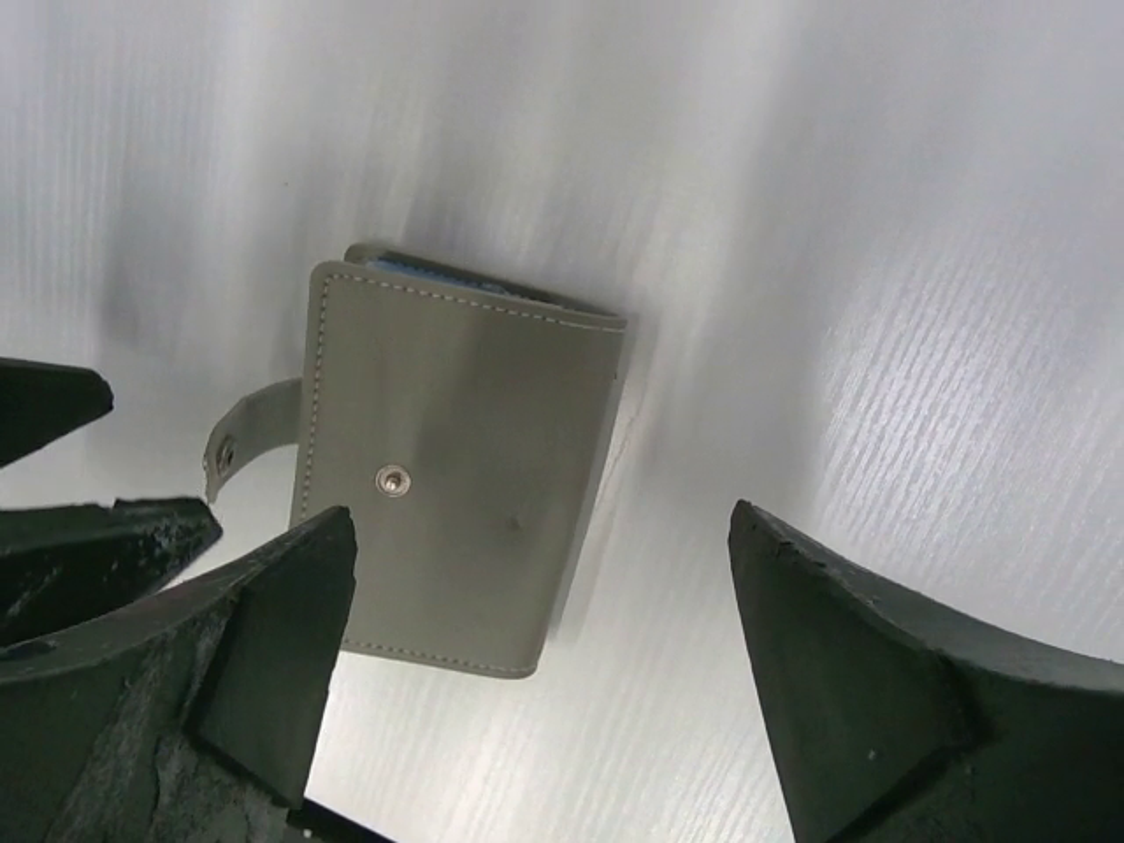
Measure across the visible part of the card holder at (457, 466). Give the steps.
True span ≈ 11.1 cm
Edge pixels: (352, 652), (456, 268)
Apparent span = √((456 - 352)² + (652 - 268)²) = 398 px
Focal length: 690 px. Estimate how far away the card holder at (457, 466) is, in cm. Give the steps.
Distance = focal length × true span / apparent span = 690 × 11.1 / 398 = 19.2 cm
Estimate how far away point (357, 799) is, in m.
0.247
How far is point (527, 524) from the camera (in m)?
0.183
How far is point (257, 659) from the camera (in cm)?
9.7
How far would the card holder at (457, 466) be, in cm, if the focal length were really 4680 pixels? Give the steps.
Distance = focal length × true span / apparent span = 4680 × 11.1 / 398 = 130.5 cm
